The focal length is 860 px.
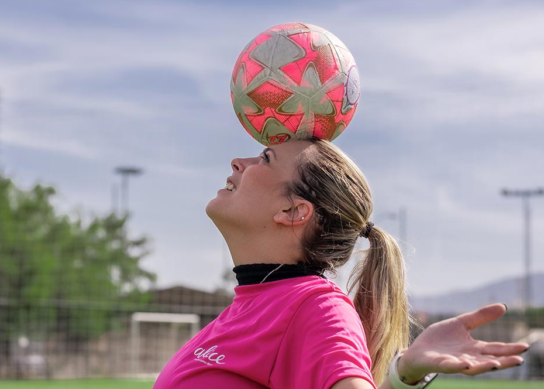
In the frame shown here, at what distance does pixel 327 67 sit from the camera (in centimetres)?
243

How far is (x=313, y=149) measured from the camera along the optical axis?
2062mm

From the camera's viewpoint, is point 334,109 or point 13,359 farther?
point 13,359

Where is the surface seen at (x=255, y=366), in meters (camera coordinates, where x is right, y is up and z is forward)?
(-0.03, -0.35, 1.77)

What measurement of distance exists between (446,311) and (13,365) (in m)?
11.8

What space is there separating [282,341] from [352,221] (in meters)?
0.39

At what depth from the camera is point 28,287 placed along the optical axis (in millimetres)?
20610

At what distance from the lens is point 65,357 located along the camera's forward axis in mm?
22686

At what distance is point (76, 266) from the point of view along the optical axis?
909 inches

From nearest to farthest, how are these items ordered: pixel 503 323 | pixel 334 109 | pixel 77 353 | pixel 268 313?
pixel 268 313, pixel 334 109, pixel 503 323, pixel 77 353

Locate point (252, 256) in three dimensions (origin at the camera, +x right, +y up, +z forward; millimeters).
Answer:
(-46, -146, 2028)

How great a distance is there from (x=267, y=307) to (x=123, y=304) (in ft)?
58.7

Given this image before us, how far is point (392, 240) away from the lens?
2131 millimetres

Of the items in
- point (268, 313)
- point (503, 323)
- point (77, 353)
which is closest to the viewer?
point (268, 313)

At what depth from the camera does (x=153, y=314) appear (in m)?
19.9

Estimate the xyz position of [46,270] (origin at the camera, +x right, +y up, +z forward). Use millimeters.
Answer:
(-5543, -1862, 21195)

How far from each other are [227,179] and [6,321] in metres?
20.1

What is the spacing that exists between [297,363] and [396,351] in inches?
16.0

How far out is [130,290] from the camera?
19392 millimetres

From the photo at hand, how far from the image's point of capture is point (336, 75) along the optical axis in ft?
7.98

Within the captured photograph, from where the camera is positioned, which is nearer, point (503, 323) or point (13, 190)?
point (503, 323)

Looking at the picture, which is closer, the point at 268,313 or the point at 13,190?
the point at 268,313

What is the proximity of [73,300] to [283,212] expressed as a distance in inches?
783
